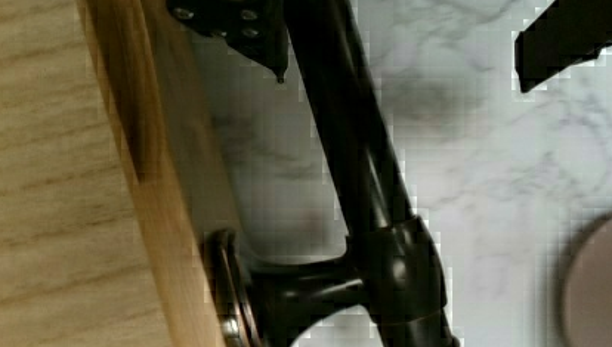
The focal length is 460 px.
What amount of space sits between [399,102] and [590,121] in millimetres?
100

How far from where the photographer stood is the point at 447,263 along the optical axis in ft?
0.755

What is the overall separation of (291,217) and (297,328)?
8.9 centimetres

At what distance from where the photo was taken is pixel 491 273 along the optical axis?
23.0 cm

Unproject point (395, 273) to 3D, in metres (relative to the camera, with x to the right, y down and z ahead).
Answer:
(0.028, 0.031, 0.140)

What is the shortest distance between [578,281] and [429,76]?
0.122m

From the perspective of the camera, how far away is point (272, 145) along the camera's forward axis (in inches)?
9.04

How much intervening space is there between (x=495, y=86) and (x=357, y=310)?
0.135 metres

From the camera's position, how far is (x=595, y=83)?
235mm

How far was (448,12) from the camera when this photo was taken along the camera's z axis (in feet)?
0.769

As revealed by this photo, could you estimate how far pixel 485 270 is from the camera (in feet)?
0.756

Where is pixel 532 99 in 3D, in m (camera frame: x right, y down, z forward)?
(0.117, -0.038, 0.234)

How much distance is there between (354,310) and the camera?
0.229m

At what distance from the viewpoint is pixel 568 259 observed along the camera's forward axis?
0.759ft

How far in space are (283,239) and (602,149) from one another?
0.171m

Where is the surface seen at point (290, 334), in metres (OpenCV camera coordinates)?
(-0.005, 0.050, 0.143)

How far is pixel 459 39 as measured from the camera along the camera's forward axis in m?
0.234

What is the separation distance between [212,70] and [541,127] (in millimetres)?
171
